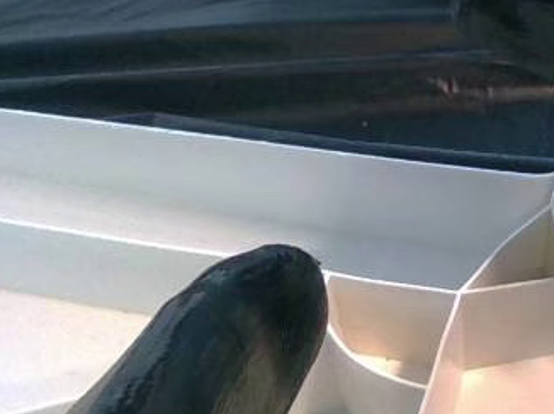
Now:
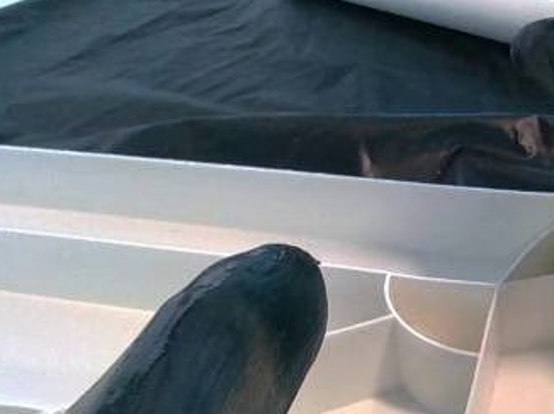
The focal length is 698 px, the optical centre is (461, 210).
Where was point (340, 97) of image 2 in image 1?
[276, 29]
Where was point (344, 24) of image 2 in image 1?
out of view
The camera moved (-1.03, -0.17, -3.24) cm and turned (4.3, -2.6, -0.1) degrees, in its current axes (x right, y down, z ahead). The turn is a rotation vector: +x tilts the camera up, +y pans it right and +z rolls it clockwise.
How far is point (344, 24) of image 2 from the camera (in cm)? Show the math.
Match in image 1: out of view, so can't triangulate
Depth ≈ 51.5 cm
